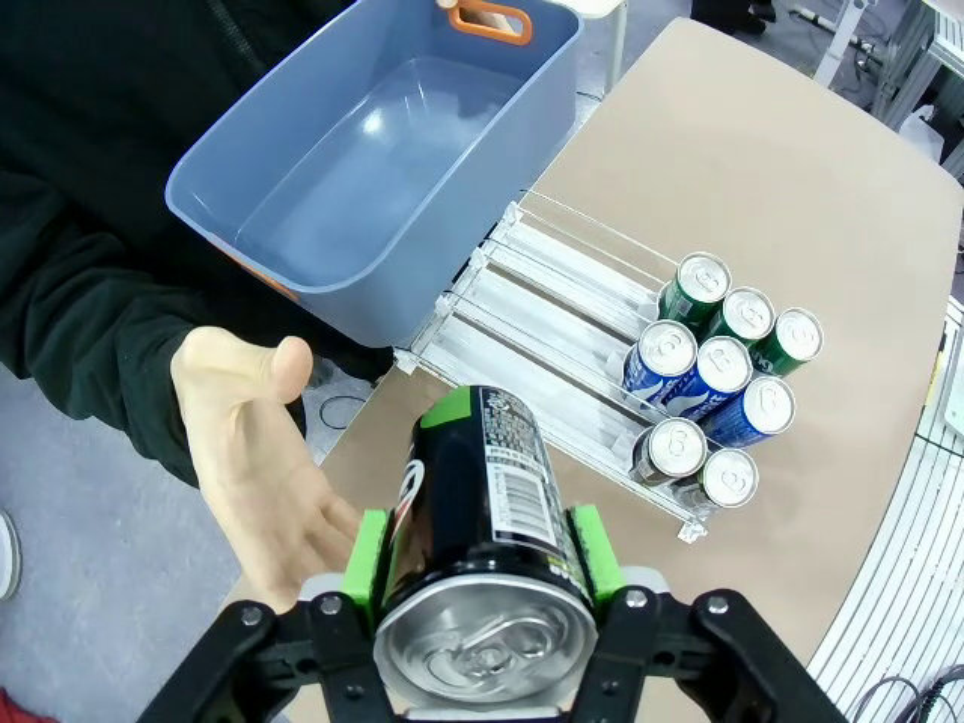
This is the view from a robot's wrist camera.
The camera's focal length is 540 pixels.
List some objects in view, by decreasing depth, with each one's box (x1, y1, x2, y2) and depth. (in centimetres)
white wire rack: [398, 191, 708, 542]; 61.9 cm
white wire rack: [809, 300, 964, 723]; 57.4 cm
green soda can: [660, 252, 731, 331]; 46.9 cm
green soda can: [705, 286, 776, 346]; 45.4 cm
blue soda can: [622, 321, 697, 404]; 45.4 cm
blue soda can: [663, 336, 753, 422]; 44.2 cm
green soda can: [749, 307, 824, 377]; 44.0 cm
blue soda can: [702, 377, 795, 447]; 42.5 cm

